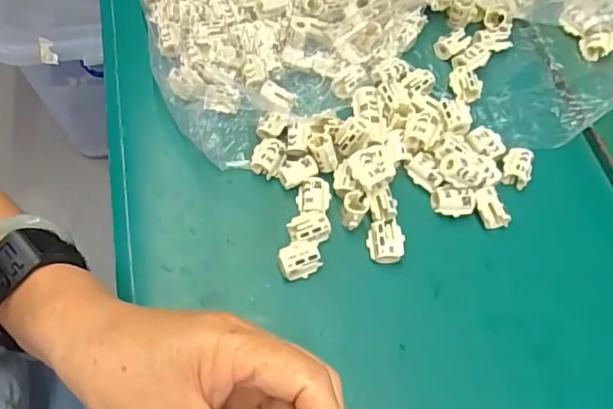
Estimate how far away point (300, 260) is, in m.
0.29
